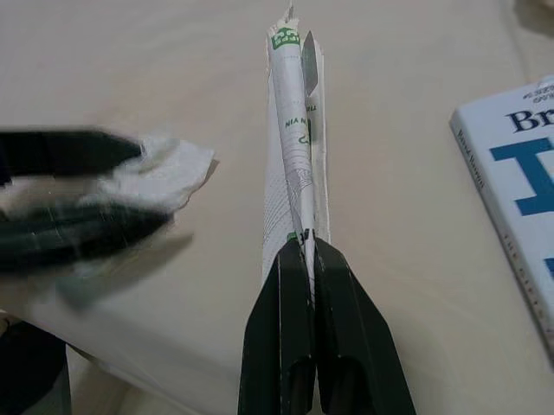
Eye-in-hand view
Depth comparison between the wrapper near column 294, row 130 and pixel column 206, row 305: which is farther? Pixel column 206, row 305
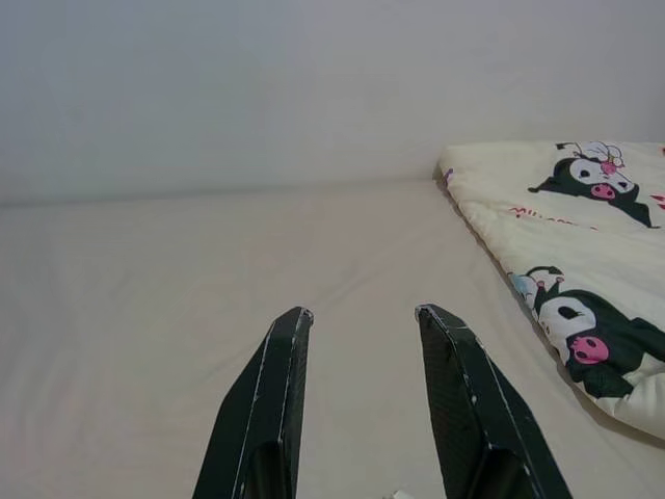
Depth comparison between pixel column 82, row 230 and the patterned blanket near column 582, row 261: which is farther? Pixel column 82, row 230
